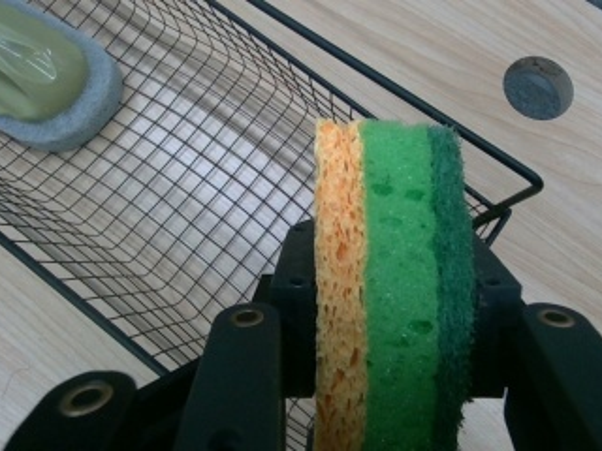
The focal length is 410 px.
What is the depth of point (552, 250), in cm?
25.9
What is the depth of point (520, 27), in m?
0.29
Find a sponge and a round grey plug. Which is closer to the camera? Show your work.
Sponge: at (397, 217), depth: about 7.3 cm
Round grey plug: at (537, 87), depth: about 29.9 cm
Compare the depths: 7.3 < 29.9
Answer: sponge
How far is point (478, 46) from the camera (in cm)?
29.0
